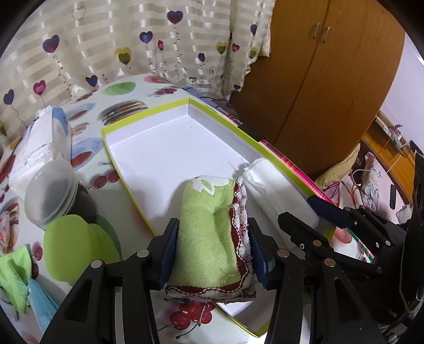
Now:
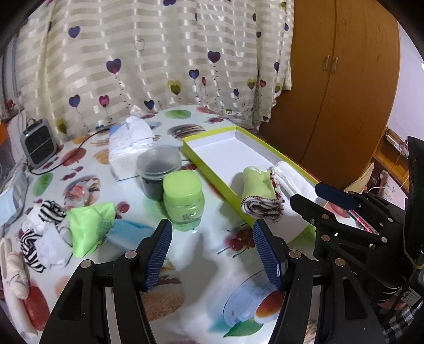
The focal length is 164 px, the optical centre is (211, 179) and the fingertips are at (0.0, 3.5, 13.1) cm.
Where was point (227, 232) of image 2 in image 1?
[164, 302]
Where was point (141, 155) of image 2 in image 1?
[31, 181]
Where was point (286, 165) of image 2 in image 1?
[267, 167]
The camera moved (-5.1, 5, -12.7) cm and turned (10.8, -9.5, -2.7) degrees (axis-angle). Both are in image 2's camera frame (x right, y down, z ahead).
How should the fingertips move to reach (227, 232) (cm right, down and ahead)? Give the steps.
In image 1: (164, 302)
Lens distortion: too large to triangulate
Depth by eye ≈ 21.8 cm
Right of the camera ≈ 2.2 cm
Down from the camera ≈ 7.4 cm
Offset = (right, down, depth) − fingertips = (2.2, 7.4, 21.8) − (0.0, 3.5, 13.1) = (2.2, 3.9, 8.7) cm
Between the fingers? no
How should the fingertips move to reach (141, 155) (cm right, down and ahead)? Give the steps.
In image 1: (31, 181)
Lens distortion: too large to triangulate
Depth by eye ≈ 23.8 cm
Right of the camera ≈ -10.9 cm
Down from the camera ≈ -3.9 cm
Offset = (right, down, depth) − fingertips = (-10.9, -3.9, 23.8) − (0.0, 3.5, 13.1) = (-10.9, -7.4, 10.7) cm
Between the fingers? no
